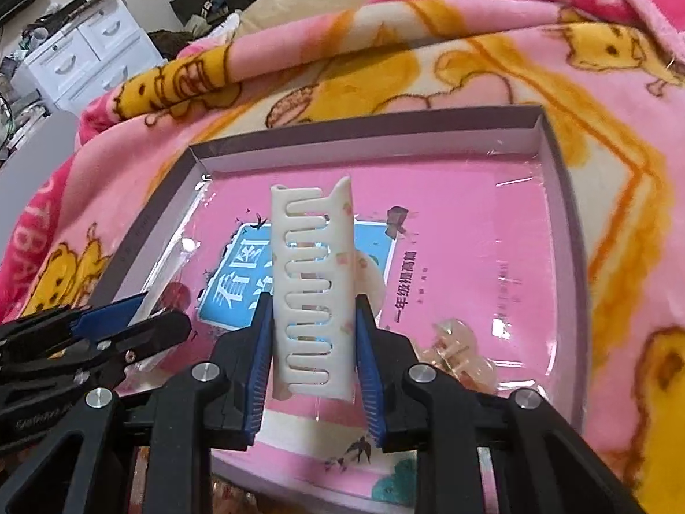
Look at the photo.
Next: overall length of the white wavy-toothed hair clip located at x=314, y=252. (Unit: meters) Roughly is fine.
The real-world length of the white wavy-toothed hair clip located at x=314, y=252 comes to approximately 0.06 m.
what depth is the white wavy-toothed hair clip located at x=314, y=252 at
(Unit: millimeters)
Seen from the camera, the white wavy-toothed hair clip located at x=314, y=252 lies at a depth of 107 mm.
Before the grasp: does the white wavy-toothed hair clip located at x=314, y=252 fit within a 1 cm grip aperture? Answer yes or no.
no
